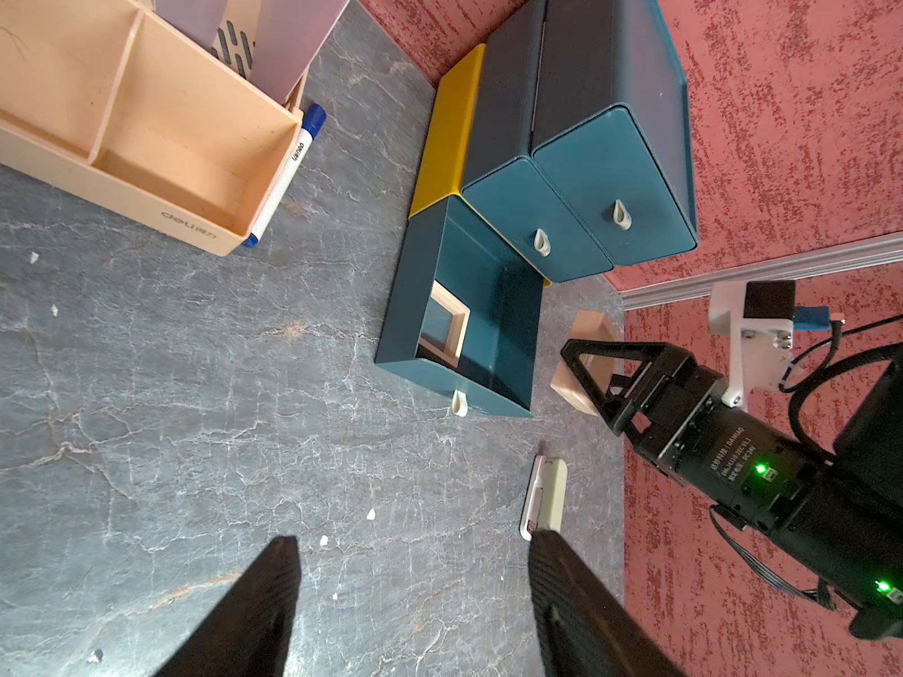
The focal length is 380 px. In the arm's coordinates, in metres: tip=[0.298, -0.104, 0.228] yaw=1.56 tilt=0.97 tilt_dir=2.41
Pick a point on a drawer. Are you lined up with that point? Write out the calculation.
Drawer: pixel (500, 329)
Where the gripper would land if lowered vertically: (186, 469)
Error right in the picture ≈ 0.352 m
Error up in the picture ≈ 0.139 m
Picture right, in the arm's axes = (cos(yaw), sin(yaw)) = (cos(1.56), sin(1.56)) = (0.011, 1.000)
Picture up, in the arm's axes = (-sin(yaw), cos(yaw)) = (-1.000, 0.011)
Move = error right * picture right + error up * picture up = 0.352 * (0.011, 1.000) + 0.139 * (-1.000, 0.011) = (-0.135, 0.354) m
New position = tip + move = (0.298, -0.104) + (-0.135, 0.354) = (0.163, 0.250) m
Length of the move = sqrt((-0.135)^2 + 0.354^2) = 0.379 m
Lined up (within 0.02 m)? 0.379 >= 0.02, so no
